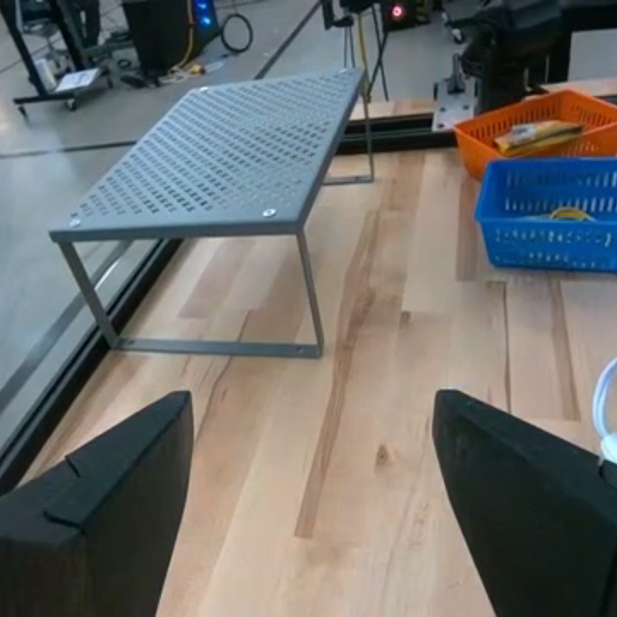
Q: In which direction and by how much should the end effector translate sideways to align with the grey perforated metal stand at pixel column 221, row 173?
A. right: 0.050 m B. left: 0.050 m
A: B
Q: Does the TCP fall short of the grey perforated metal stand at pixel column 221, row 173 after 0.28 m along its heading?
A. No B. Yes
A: B
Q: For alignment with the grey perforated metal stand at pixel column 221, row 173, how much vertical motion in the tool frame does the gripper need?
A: up: 0.006 m
